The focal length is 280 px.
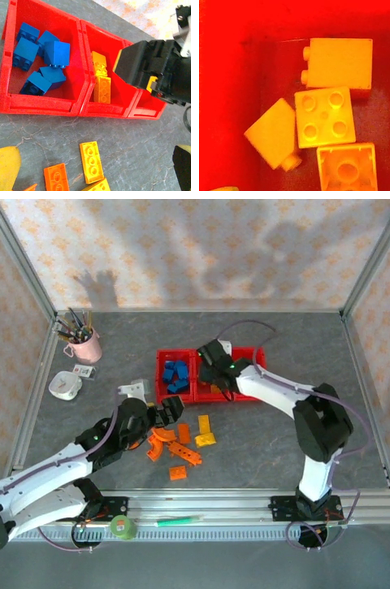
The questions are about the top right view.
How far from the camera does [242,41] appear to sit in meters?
0.180

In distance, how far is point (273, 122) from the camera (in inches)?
6.53

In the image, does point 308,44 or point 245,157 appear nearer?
point 245,157

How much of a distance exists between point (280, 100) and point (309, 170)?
0.180 feet

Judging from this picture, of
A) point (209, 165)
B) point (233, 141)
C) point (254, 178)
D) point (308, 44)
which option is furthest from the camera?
point (308, 44)

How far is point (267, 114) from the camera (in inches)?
6.59

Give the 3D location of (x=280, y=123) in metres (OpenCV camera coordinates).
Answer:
(-0.008, 0.017, 0.165)

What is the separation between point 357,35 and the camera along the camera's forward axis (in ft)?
0.642

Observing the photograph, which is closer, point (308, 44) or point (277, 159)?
point (277, 159)

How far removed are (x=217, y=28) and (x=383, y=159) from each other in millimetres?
129

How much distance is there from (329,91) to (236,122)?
58mm

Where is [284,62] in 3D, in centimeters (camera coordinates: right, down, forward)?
(-0.7, -2.4, 20.7)

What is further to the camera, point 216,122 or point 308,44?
point 308,44

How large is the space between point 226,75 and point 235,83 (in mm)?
11

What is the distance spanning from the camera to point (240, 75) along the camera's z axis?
17.5 centimetres

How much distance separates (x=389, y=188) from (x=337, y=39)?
10.1 cm

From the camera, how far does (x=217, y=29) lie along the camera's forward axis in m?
0.149

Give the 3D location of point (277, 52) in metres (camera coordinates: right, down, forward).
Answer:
(-0.013, -0.032, 0.210)

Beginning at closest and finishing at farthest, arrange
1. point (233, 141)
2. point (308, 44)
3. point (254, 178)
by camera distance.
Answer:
point (233, 141) → point (254, 178) → point (308, 44)

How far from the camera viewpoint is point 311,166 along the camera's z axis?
0.188m

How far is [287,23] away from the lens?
18.2 centimetres

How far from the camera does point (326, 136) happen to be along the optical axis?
5.90 inches

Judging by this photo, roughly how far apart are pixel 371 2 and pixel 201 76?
0.099 metres
